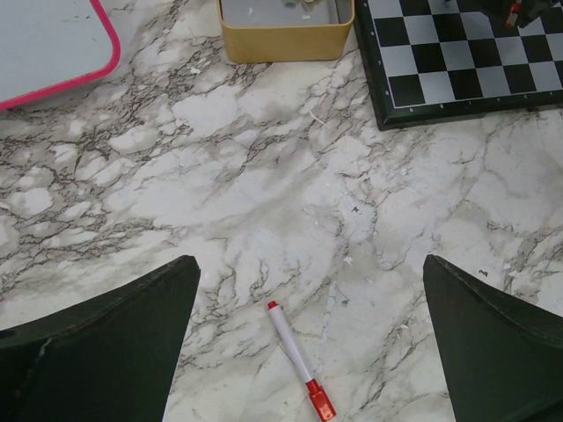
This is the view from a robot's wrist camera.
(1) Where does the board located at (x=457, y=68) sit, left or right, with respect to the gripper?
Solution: right
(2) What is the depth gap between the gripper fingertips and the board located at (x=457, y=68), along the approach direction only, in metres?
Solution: roughly 0.274 metres
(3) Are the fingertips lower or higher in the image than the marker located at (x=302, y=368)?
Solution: higher
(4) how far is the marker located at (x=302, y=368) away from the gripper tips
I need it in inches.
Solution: roughly 7.7 inches
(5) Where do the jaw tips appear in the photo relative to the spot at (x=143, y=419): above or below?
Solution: above
